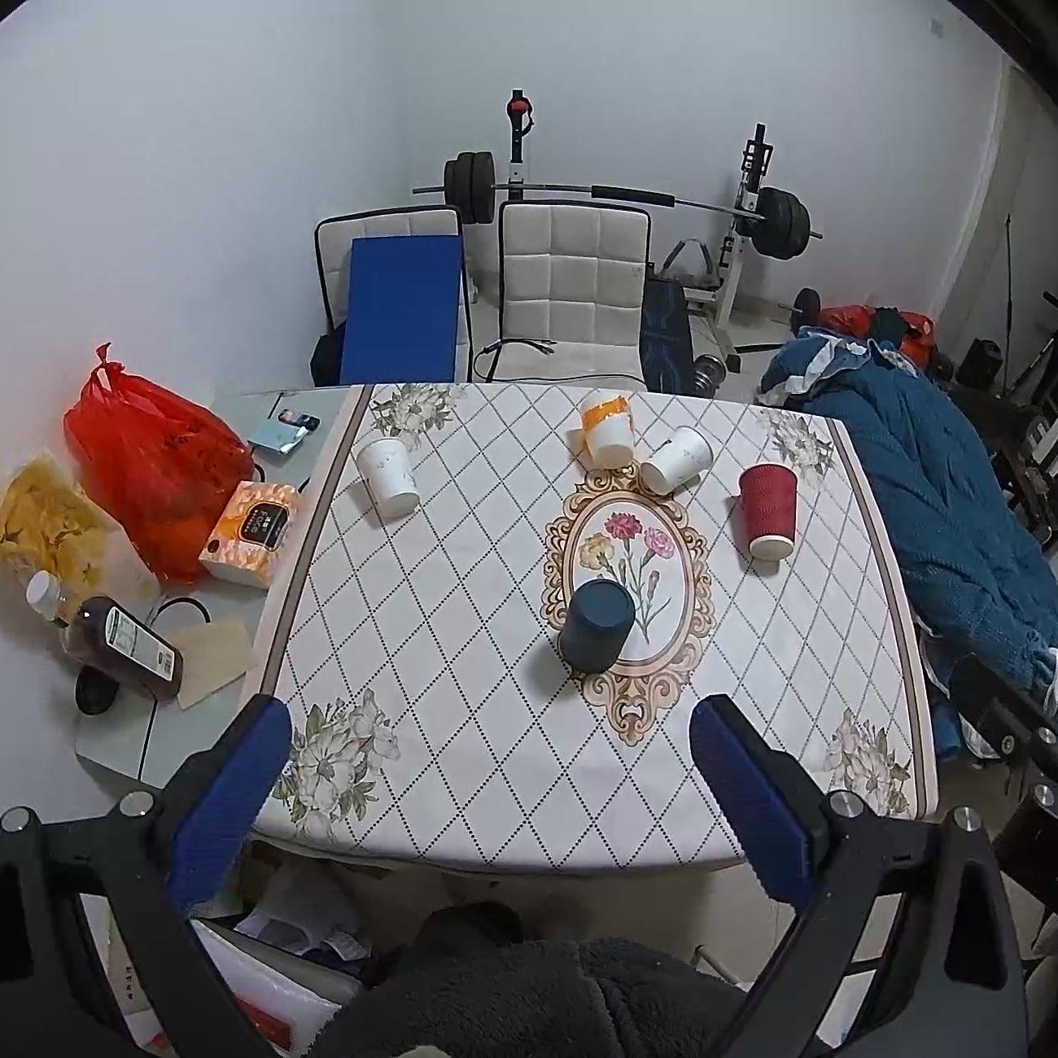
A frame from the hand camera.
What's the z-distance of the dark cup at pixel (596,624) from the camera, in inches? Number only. 17.8
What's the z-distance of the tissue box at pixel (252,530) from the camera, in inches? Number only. 23.3
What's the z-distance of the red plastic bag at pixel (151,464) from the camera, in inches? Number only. 21.1
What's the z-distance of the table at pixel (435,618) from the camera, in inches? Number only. 22.7
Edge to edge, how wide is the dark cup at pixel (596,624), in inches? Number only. 2.5
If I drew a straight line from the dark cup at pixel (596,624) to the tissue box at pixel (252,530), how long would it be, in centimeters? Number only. 43.6
